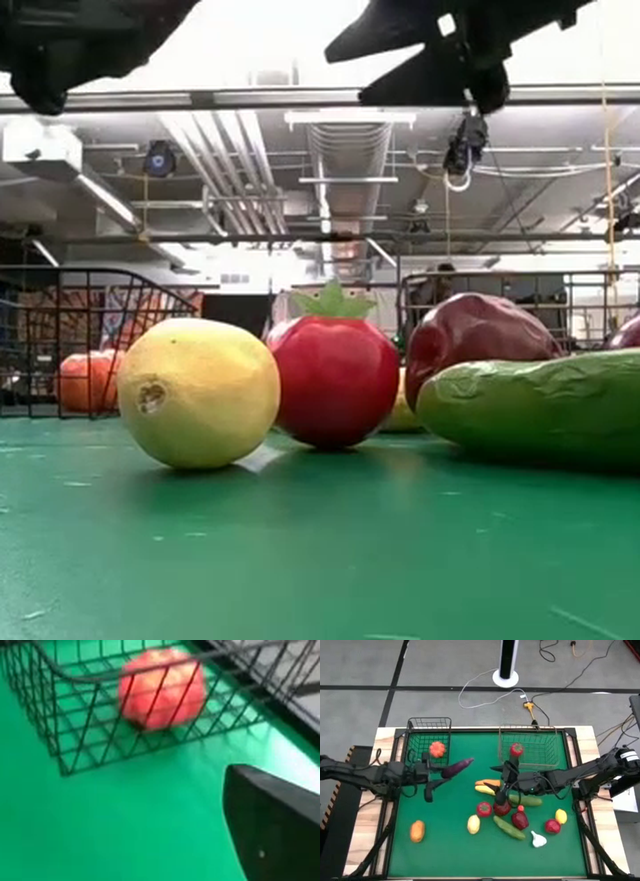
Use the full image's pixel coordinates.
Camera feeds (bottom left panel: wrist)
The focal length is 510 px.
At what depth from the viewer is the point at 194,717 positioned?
482 mm

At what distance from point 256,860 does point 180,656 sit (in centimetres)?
43.8

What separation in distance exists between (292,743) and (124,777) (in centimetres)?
17.7

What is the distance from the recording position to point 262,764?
49.7cm

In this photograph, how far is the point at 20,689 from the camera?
51.0 cm

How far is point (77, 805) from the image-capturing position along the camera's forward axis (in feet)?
1.363

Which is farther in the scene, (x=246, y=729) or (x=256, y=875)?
(x=246, y=729)

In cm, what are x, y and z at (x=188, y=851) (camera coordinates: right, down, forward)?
(1.9, 6.8, 40.6)

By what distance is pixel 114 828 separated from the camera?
0.407 meters

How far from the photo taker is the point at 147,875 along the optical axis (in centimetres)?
38.2

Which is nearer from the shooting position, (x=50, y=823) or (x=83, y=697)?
(x=50, y=823)

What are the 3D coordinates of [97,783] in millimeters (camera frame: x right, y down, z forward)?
(-54, 19, 438)

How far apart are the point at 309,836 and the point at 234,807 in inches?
0.95

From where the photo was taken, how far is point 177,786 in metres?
0.455

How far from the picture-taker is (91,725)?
0.484 meters

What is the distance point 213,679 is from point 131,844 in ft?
0.846

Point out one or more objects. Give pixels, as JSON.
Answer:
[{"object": "black basket", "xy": [63, 717]}]

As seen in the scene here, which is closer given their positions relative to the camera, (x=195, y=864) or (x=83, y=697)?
(x=195, y=864)
